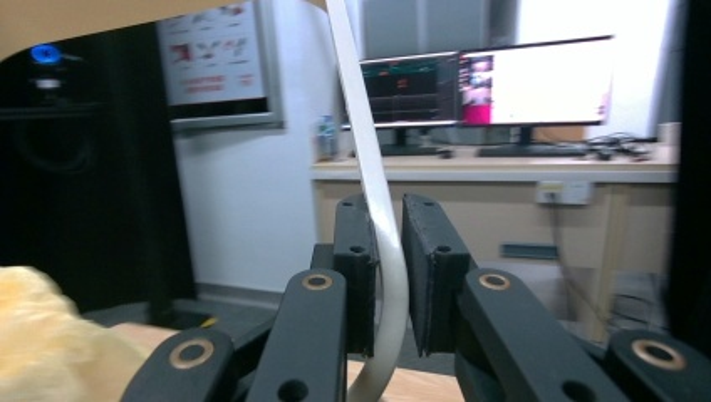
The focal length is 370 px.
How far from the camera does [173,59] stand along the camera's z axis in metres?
1.632

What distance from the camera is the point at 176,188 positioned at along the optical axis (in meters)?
1.537

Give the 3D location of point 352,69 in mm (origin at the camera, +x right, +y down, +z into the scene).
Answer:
(-1, -52, 144)

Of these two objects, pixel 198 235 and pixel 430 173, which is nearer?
pixel 430 173

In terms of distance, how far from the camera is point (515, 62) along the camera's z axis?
5.120 feet

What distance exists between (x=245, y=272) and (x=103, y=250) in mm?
632

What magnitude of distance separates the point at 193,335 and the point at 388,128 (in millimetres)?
1851

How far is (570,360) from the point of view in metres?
0.050

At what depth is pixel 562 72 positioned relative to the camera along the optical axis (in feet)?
4.949

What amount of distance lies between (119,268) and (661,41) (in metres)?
2.858

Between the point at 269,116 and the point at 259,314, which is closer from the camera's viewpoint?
the point at 269,116

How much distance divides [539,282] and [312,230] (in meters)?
1.119

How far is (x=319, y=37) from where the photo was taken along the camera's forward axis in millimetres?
1646

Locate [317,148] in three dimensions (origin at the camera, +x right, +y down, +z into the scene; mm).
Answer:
(-166, -235, 1635)

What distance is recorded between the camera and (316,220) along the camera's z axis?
5.458 feet

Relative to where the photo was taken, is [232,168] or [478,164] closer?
[478,164]

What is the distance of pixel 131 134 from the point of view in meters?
1.458
